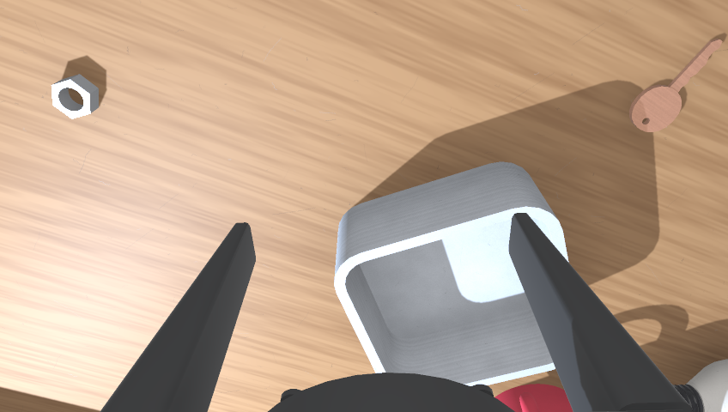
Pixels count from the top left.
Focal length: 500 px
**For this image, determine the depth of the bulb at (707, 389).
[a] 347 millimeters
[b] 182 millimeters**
[a] 347 millimeters

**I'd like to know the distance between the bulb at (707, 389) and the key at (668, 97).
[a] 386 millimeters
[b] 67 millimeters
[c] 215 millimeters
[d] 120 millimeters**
[c] 215 millimeters

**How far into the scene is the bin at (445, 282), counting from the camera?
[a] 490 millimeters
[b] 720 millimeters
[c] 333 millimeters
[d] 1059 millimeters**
[c] 333 millimeters

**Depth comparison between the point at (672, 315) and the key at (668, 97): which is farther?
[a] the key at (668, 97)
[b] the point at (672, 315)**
[b] the point at (672, 315)

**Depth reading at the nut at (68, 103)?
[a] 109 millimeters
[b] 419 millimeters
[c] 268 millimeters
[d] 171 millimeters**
[c] 268 millimeters

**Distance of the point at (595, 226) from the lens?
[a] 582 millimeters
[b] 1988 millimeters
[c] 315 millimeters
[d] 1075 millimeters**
[c] 315 millimeters

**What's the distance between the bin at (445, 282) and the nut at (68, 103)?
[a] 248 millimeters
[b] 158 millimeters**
[a] 248 millimeters

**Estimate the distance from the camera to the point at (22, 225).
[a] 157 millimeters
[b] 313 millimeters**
[b] 313 millimeters

